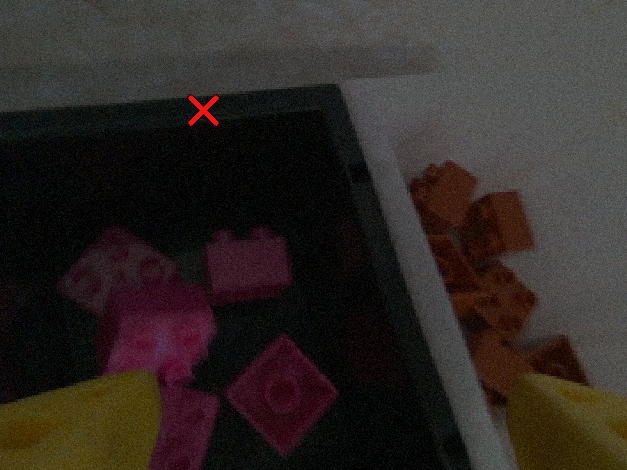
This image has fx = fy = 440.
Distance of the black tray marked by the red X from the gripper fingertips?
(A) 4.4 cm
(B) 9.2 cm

B

